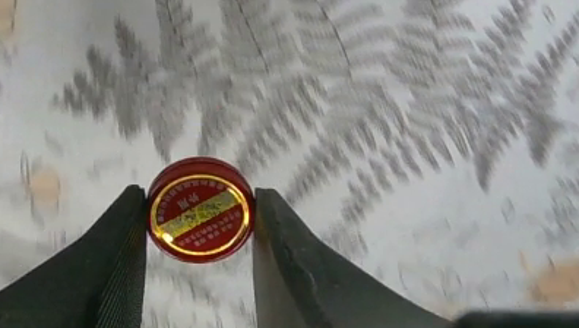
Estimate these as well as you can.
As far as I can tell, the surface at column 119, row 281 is 91 mm from the camera.
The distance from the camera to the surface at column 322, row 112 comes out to 198 mm.
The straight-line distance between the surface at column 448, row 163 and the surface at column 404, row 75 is 35 mm.
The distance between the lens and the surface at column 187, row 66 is 185 mm.
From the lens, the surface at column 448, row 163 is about 213 mm away.
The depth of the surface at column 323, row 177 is 208 mm.
